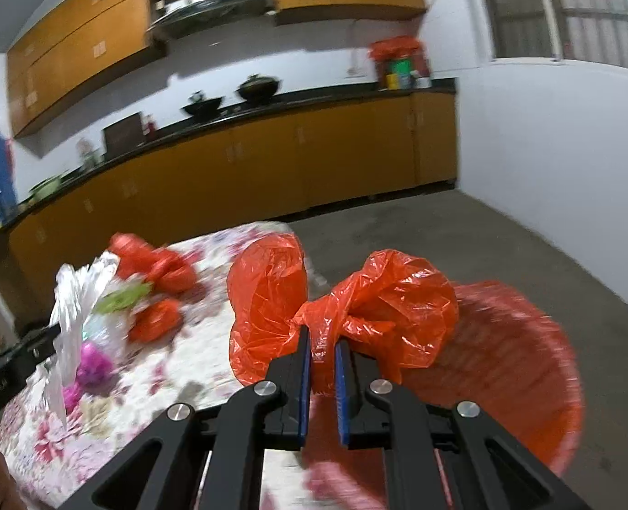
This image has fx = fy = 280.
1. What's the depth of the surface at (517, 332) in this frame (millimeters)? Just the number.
253
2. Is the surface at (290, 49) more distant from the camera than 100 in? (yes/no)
no
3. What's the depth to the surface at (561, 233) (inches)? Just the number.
40.2
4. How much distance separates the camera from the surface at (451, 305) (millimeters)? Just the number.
106
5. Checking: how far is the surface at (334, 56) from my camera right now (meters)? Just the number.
1.827
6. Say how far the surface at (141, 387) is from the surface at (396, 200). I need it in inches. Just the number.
74.9
